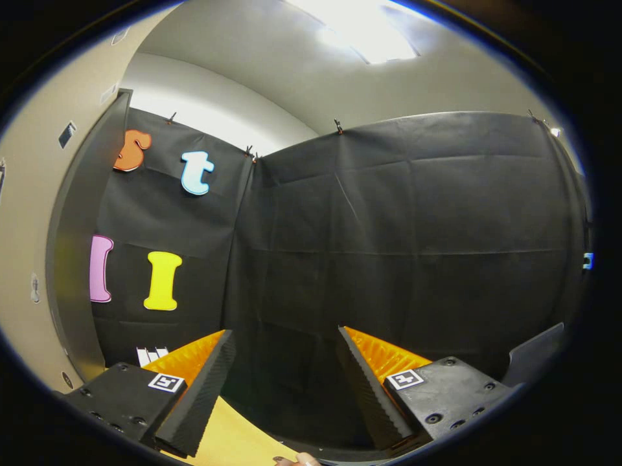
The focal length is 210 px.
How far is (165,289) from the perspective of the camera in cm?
73.5

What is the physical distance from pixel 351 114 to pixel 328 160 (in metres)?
1.446

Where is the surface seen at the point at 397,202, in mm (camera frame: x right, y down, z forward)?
(310, -121, 694)

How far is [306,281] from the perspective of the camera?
79.4 centimetres

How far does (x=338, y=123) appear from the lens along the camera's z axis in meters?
0.901

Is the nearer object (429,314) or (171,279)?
(429,314)

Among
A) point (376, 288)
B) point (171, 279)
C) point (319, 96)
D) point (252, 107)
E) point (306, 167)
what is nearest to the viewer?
point (376, 288)

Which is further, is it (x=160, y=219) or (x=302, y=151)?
(x=302, y=151)

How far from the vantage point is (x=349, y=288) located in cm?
69.7

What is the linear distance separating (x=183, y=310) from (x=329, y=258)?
0.734 m

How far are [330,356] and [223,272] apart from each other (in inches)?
27.45

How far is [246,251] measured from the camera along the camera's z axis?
3.295ft

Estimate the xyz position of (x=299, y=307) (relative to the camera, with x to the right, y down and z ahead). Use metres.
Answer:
(-0.041, 0.330, 0.772)

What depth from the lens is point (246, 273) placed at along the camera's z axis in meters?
0.962

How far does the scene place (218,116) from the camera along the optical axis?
1.132 m

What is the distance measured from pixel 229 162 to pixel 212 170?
0.468ft

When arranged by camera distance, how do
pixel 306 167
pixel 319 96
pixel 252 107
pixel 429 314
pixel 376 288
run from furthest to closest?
pixel 319 96
pixel 252 107
pixel 306 167
pixel 376 288
pixel 429 314

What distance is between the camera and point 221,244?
100.0cm

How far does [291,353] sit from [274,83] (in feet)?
7.526

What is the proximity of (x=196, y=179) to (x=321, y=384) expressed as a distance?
1.195 m

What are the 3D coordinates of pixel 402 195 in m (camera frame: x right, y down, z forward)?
(0.330, -0.151, 0.692)

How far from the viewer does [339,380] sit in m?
0.586

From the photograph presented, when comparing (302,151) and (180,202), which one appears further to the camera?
(302,151)
